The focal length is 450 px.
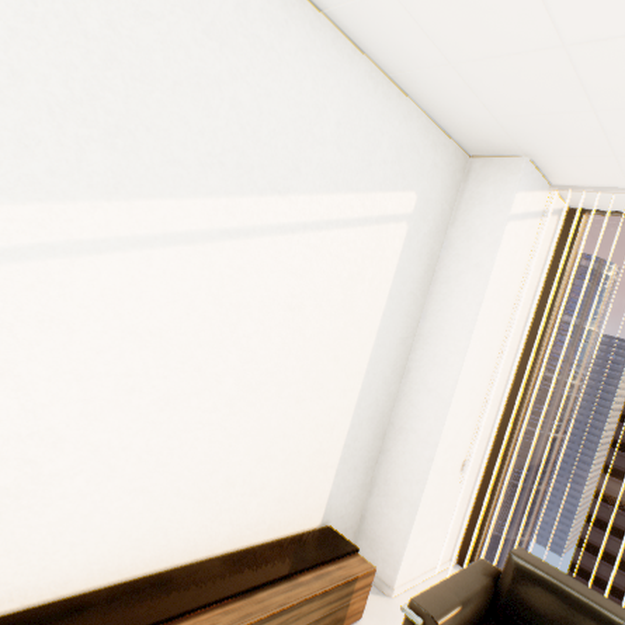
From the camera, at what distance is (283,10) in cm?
191

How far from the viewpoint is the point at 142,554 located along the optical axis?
6.66 feet

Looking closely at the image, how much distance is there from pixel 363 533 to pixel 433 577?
2.30ft

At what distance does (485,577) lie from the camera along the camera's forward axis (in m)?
2.28

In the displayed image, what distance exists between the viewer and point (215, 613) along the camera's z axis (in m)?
1.95

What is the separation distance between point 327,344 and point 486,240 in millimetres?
1272

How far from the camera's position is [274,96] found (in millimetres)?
1966

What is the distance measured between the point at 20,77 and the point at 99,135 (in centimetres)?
24

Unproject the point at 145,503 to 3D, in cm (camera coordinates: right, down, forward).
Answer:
(-73, 84, 198)

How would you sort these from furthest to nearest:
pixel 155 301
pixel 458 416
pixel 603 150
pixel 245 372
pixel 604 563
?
1. pixel 604 563
2. pixel 458 416
3. pixel 603 150
4. pixel 245 372
5. pixel 155 301

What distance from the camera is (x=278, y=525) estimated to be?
103 inches

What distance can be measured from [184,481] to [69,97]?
1.59 metres

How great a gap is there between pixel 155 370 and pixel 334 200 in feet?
3.95

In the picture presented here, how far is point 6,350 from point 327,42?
1811 millimetres

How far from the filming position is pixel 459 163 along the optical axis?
302 cm

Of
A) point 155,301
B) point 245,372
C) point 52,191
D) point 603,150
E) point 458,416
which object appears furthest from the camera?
point 458,416

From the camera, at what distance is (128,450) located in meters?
1.88

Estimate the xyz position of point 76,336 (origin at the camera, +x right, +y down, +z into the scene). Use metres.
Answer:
(-0.83, 0.09, 1.65)

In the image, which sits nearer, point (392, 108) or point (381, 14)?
point (381, 14)

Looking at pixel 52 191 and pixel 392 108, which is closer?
pixel 52 191

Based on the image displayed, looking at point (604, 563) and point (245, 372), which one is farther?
point (604, 563)

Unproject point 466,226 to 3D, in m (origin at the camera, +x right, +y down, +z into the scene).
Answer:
(1.05, -0.57, 2.99)

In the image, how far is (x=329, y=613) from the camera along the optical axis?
2358 millimetres
